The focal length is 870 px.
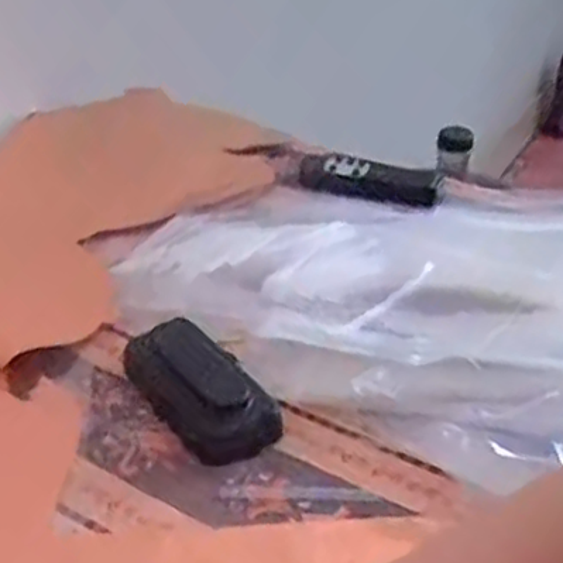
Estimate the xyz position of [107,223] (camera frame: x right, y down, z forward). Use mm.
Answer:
(-132, -44, 660)

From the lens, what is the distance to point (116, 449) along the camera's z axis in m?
0.453

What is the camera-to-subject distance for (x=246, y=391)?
47.0 centimetres

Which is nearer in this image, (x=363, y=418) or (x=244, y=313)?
(x=363, y=418)

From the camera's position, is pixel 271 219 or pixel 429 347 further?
pixel 271 219

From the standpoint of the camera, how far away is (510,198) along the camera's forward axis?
2.215 ft

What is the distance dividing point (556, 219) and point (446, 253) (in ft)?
0.314

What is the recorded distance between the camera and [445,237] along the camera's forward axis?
61.3cm

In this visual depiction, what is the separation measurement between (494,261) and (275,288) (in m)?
0.155

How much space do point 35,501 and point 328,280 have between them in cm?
23.2

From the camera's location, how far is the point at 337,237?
57.8cm

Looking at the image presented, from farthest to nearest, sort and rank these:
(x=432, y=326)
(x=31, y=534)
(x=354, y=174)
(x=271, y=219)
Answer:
(x=354, y=174)
(x=271, y=219)
(x=432, y=326)
(x=31, y=534)

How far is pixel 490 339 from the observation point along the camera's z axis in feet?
1.635

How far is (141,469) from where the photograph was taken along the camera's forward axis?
17.44 inches

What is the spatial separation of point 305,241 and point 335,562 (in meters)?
0.238

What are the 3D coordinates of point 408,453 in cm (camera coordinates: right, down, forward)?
(6.6, 9.0, 44.9)

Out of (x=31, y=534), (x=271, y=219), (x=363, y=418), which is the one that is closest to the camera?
(x=31, y=534)

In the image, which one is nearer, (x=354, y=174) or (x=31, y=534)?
(x=31, y=534)

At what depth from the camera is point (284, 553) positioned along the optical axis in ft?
1.311

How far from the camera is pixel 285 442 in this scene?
0.458m

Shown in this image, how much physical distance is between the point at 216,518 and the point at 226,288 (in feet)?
0.579

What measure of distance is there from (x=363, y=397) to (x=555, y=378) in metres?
0.104

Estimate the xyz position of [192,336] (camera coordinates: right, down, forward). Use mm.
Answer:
(-52, 32, 505)
